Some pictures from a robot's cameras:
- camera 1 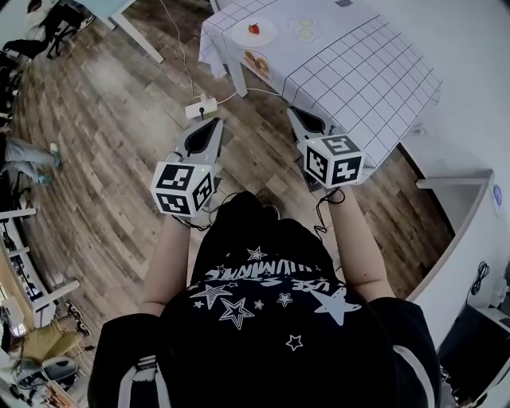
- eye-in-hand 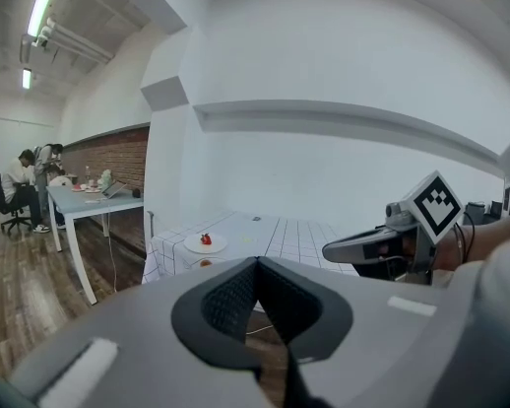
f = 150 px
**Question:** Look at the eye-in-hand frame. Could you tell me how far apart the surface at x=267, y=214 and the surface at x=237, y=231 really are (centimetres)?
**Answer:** Approx. 37.0 cm

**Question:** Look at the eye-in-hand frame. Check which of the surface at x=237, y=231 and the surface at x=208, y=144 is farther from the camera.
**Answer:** The surface at x=208, y=144

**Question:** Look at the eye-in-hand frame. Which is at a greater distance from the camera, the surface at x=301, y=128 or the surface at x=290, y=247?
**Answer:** The surface at x=301, y=128

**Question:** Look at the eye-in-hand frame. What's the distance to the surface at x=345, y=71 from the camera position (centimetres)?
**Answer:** Approx. 59.2 cm

